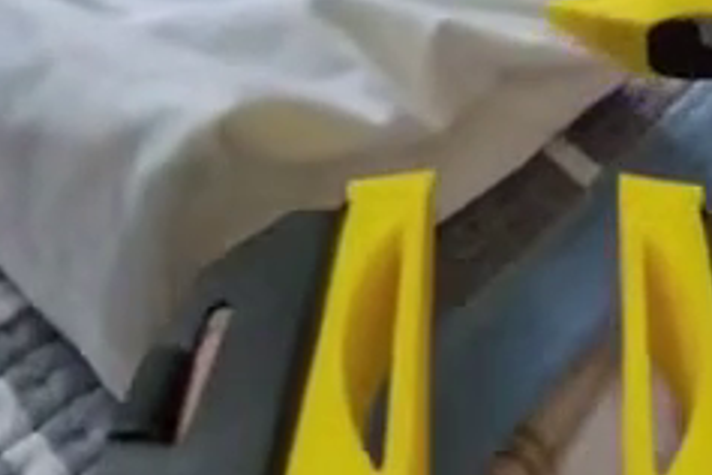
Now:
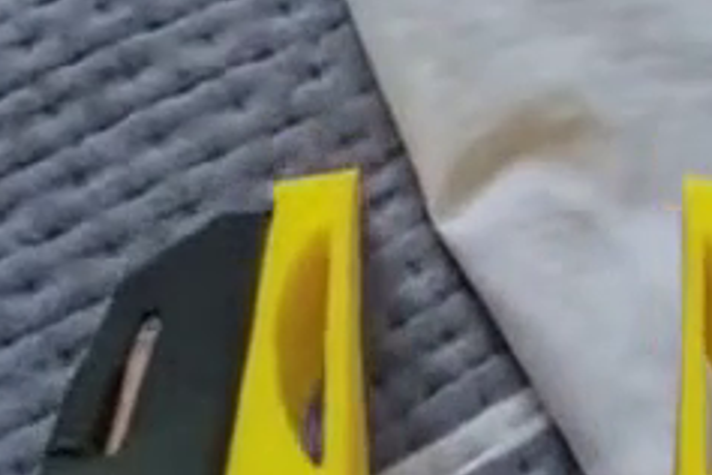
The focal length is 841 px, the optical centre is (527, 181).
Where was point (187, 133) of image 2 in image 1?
out of view
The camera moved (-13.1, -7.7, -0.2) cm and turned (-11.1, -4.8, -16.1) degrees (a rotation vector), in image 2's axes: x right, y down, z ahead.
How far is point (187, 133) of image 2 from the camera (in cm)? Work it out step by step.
In image 1: out of view, so can't triangulate
Estimated depth ≈ 15.8 cm
